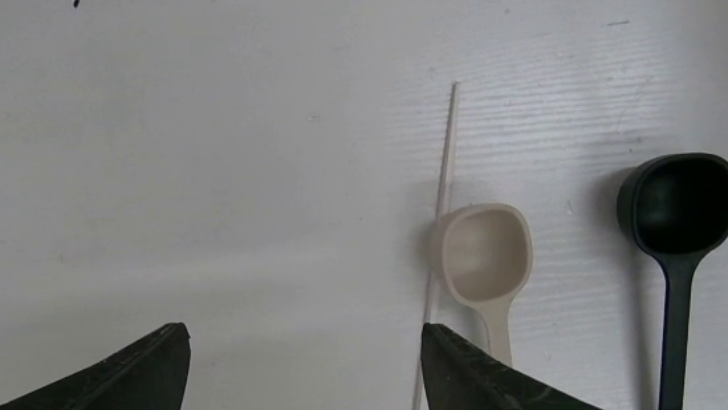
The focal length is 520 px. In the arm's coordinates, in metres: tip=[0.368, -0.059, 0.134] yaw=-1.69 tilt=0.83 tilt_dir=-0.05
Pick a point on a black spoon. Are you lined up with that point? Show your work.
Black spoon: pixel (678, 201)
Spot straight below the gripper: (329, 295)
Offset right in the picture ≈ 0.161 m
Offset up in the picture ≈ 0.044 m
Picture right, in the arm's axes = (cos(yaw), sin(yaw)) = (cos(-1.69), sin(-1.69)) = (-0.119, -0.993)
Picture up, in the arm's axes = (-sin(yaw), cos(yaw)) = (0.993, -0.119)
Move = offset right * picture right + offset up * picture up = 0.161 * (-0.119, -0.993) + 0.044 * (0.993, -0.119) = (0.025, -0.165) m
Target = tip + move = (0.368, -0.059) + (0.025, -0.165) = (0.393, -0.224) m
Distance to move = sqrt(0.025^2 + (-0.165)^2) = 0.167 m
Lined up (within 0.02 m)? 0.167 >= 0.02, so no
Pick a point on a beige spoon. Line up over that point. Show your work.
Beige spoon: pixel (480, 243)
Spot straight below the gripper: (329, 295)
Offset right in the picture ≈ 0.075 m
Offset up in the picture ≈ 0.026 m
Picture right, in the arm's axes = (cos(yaw), sin(yaw)) = (cos(-1.69), sin(-1.69)) = (-0.119, -0.993)
Picture up, in the arm's axes = (-sin(yaw), cos(yaw)) = (0.993, -0.119)
Move = offset right * picture right + offset up * picture up = 0.075 * (-0.119, -0.993) + 0.026 * (0.993, -0.119) = (0.017, -0.078) m
Target = tip + move = (0.368, -0.059) + (0.017, -0.078) = (0.385, -0.137) m
Distance to move = sqrt(0.017^2 + (-0.078)^2) = 0.080 m
Lined up before the move (within 0.02 m)? 0.080 >= 0.02, so no
